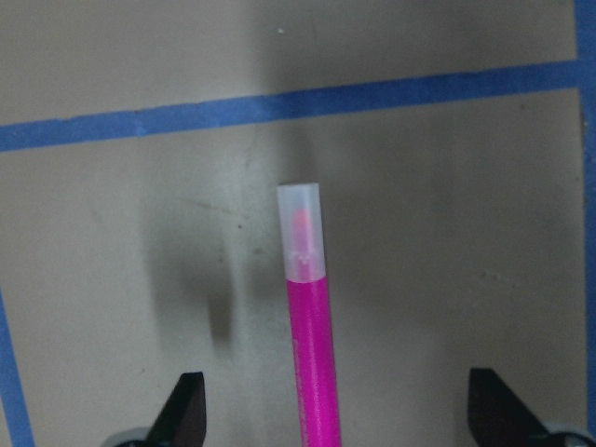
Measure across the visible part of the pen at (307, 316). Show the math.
True span ~ 1.6 cm
Edge pixels: (290, 318), (330, 314)
Span in pixels = sqrt((330 - 290)**2 + (318 - 314)**2) = 40 px
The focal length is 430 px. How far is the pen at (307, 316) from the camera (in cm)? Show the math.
Depth = focal length * true span / span in pixels = 430 * 1.6 / 40 = 17.2 cm
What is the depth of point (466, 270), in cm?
17.1
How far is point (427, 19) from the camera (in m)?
0.157
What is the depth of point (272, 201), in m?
0.167
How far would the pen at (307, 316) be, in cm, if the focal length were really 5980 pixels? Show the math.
Depth = focal length * true span / span in pixels = 5980 * 1.6 / 40 = 239.2 cm
